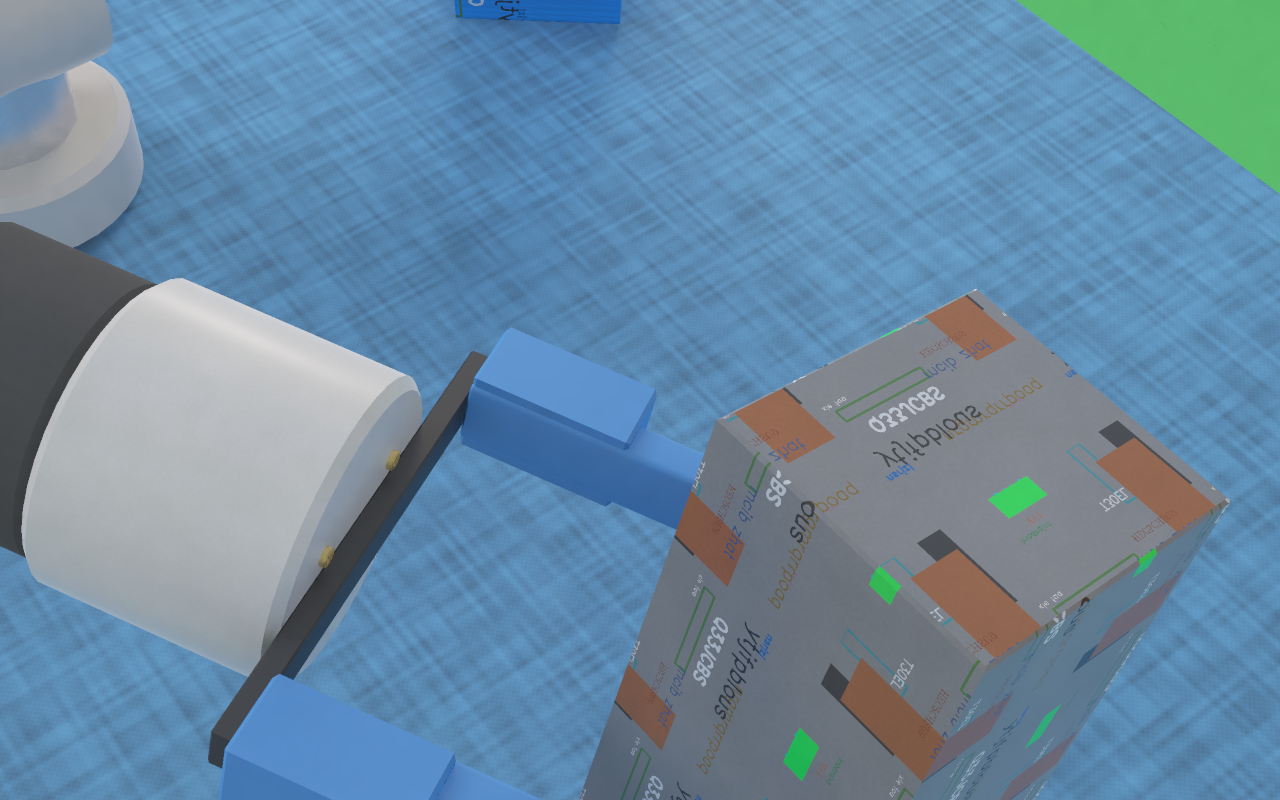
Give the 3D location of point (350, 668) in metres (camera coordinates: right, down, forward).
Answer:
(-0.097, 0.090, 0.646)

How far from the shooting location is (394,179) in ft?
2.610

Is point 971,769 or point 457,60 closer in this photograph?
point 971,769

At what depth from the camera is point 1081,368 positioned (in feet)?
2.402

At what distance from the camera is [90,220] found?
762mm

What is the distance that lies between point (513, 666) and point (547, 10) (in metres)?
0.335

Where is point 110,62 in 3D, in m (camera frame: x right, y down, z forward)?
(-0.232, -0.148, 0.841)

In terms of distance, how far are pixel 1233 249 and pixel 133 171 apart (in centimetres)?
44.5

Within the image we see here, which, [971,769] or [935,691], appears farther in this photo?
[971,769]

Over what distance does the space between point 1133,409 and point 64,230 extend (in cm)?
41.9

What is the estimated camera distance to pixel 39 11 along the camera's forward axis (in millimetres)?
701

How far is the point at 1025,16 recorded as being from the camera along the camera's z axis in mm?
864

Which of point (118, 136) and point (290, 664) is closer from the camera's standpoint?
point (290, 664)

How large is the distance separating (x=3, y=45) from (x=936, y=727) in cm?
49.3

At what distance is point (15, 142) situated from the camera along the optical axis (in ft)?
2.429

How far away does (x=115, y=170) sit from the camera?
76.2 cm

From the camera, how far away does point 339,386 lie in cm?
42.0

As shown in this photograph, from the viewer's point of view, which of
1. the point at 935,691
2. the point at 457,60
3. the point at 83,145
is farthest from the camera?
the point at 457,60

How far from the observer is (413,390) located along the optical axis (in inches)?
17.35

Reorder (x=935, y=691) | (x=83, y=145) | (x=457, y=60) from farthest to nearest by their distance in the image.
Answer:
(x=457, y=60)
(x=83, y=145)
(x=935, y=691)

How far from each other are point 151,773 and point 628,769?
255 mm

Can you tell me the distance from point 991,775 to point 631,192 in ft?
1.442

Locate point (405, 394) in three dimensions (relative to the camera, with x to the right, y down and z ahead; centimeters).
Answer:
(-5.3, -0.1, 43.5)
